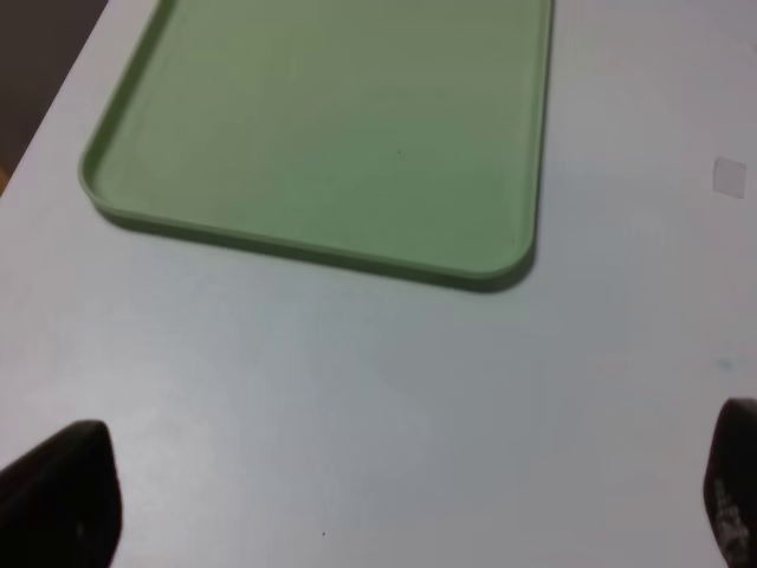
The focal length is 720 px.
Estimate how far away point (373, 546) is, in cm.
31.3
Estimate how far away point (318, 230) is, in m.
0.385
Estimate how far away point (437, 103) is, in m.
0.431
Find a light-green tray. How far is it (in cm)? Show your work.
Position in the image: (331, 131)
Edge pixels: (105, 112), (540, 147)
Size in the image = sqrt((540 - 105)^2 + (147 - 112)^2) = 436 px
Actual size ≈ 24.9 cm
Distance from the camera = focal length * actual size / size in the image = 720 * 24.9 / 436 = 41.1 cm
